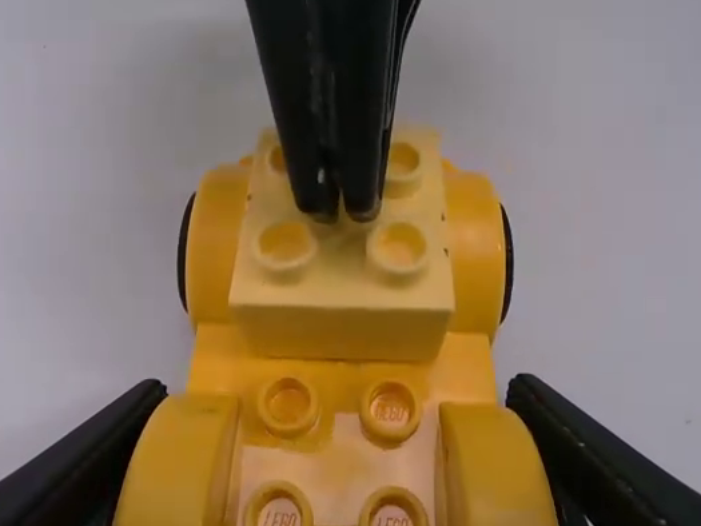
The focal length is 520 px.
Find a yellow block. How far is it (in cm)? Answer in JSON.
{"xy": [343, 291], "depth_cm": 7.3}
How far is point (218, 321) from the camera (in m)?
0.09
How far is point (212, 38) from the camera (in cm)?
16.9
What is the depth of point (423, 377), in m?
0.09
